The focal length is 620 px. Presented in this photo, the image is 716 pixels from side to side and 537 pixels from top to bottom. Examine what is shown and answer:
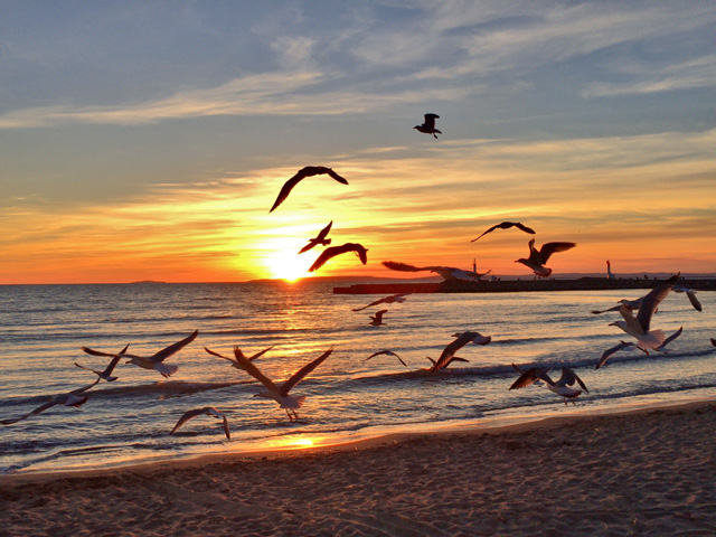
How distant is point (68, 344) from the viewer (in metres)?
36.3

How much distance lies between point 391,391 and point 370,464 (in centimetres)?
857

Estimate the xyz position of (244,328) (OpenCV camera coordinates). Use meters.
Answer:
(-9.00, 4.74, 49.22)

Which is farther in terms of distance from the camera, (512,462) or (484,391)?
(484,391)

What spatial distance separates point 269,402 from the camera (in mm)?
17391

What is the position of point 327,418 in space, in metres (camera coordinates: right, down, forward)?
(-0.76, 3.72, 15.37)

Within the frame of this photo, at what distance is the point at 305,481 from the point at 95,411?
30.0 feet

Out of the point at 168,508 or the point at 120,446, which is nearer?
the point at 168,508

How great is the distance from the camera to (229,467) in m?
10.8

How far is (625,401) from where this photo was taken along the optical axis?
659 inches

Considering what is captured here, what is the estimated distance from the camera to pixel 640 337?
6961mm

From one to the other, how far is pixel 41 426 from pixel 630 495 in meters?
12.6

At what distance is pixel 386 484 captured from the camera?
9.65 m

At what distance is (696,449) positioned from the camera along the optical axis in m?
11.1

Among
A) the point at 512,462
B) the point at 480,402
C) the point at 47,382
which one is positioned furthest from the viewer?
the point at 47,382

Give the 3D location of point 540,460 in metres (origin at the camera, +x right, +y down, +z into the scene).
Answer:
(3.18, 3.33, 10.80)

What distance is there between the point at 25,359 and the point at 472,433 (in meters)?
24.0

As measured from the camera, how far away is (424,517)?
8164mm

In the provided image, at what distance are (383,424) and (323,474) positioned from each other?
465cm

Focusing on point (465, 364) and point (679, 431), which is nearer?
point (679, 431)

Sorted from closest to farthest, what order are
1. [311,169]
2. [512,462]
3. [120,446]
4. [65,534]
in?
[311,169], [65,534], [512,462], [120,446]

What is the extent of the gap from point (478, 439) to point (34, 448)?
29.5 feet

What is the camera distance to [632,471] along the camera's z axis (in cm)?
988
